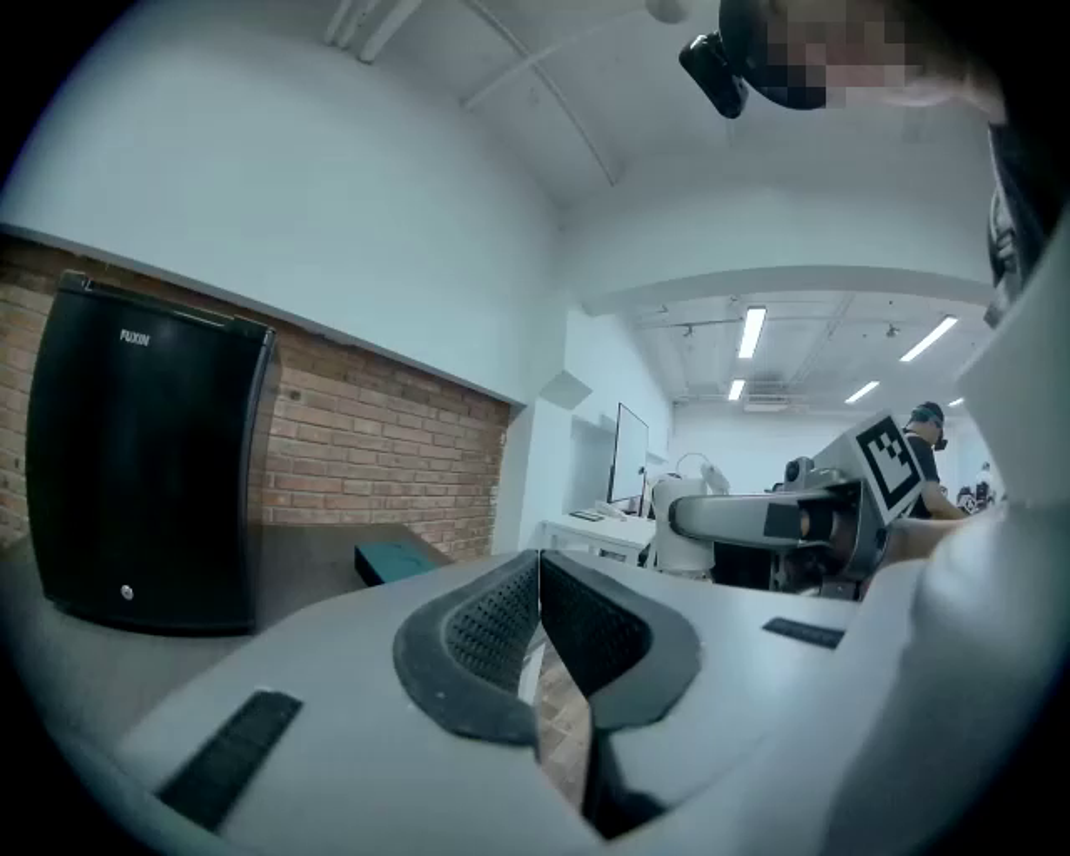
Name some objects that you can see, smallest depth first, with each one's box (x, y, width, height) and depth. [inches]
1. white desk: [543, 515, 112, 50], 47.9 in
2. black monitor: [607, 405, 42, 98], 97.3 in

